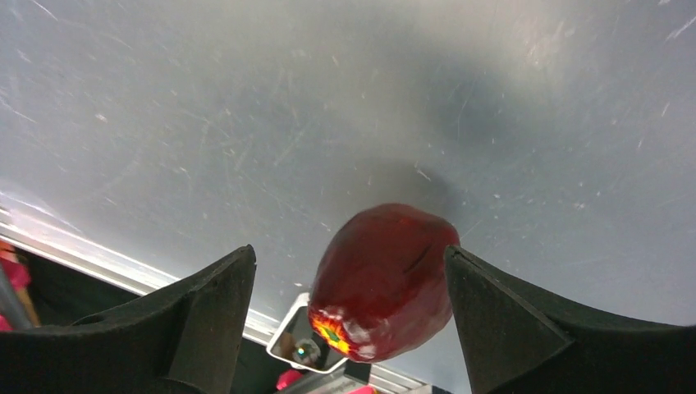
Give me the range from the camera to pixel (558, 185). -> 18.2 cm
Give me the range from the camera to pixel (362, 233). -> 16.5 cm
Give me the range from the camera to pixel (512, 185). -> 18.9 cm
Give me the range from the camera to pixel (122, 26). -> 16.7 cm
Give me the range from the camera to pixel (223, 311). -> 11.2 cm
